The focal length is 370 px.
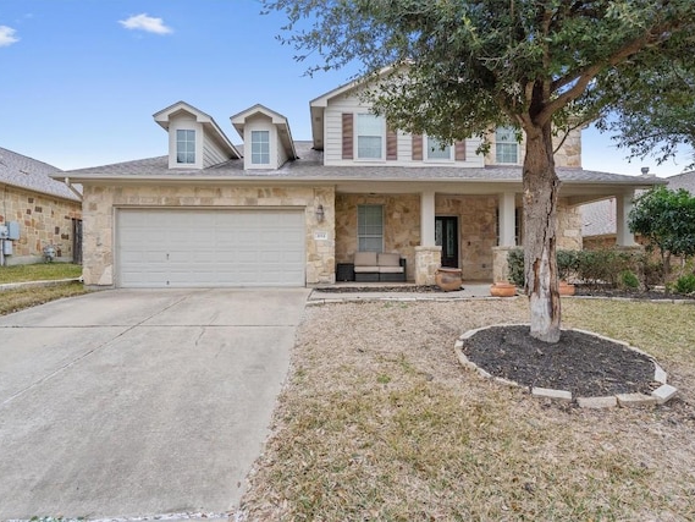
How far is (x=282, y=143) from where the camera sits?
35.2 feet

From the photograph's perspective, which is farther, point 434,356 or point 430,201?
point 430,201

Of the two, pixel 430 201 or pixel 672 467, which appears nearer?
pixel 672 467

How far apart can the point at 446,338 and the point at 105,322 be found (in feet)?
16.8

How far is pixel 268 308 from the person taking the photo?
22.2 feet

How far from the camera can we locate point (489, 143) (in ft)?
17.7

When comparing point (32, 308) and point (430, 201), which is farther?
point (430, 201)

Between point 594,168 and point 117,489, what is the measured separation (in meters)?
14.1

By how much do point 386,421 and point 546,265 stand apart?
245 cm

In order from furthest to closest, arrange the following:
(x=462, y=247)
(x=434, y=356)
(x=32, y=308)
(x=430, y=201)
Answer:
1. (x=462, y=247)
2. (x=430, y=201)
3. (x=32, y=308)
4. (x=434, y=356)

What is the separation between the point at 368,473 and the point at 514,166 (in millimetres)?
11054

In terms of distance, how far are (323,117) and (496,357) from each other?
9.28 meters

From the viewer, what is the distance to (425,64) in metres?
4.01

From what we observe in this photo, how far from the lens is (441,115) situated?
4.75 metres

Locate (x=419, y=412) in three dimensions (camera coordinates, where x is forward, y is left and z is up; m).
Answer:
(2.83, -0.56, -1.16)

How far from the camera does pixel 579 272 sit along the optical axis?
27.7 ft

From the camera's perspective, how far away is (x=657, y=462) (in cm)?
227

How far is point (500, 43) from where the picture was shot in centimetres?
341

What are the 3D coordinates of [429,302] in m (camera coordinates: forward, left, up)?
(7.05, -1.58, -0.80)

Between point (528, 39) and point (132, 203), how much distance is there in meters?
9.19

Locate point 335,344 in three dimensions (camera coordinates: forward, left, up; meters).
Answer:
(4.60, 0.15, -1.03)

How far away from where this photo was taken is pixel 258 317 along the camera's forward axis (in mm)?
6114

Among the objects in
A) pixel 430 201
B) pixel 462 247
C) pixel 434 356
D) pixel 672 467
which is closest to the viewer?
pixel 672 467
